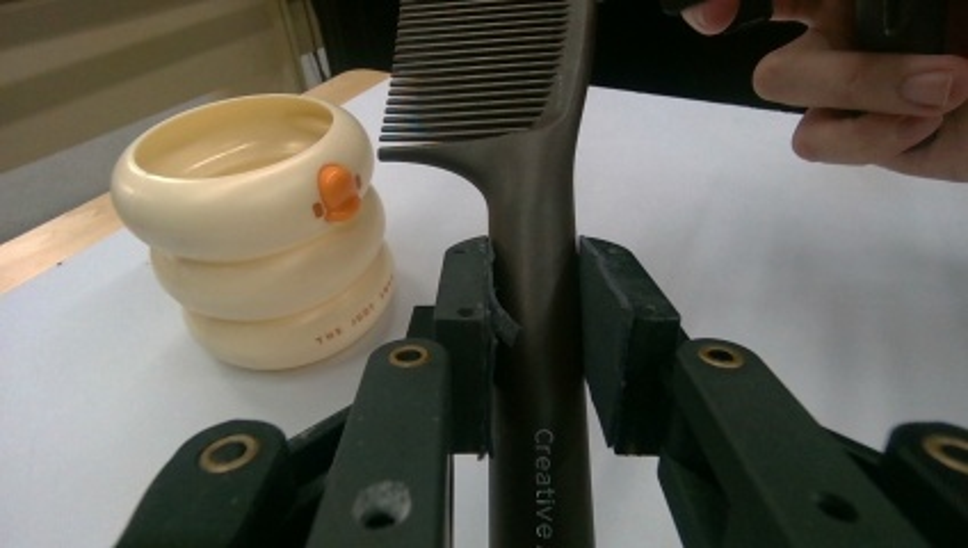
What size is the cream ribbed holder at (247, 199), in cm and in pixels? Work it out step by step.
Physical size ≈ 12.5 cm
Opposite edges: (208, 107), (331, 352)
Size in the image = √((331 - 208)² + (352 - 107)²) = 274 px
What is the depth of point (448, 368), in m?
0.070
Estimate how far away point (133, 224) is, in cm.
18.5
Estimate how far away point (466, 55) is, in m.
0.113
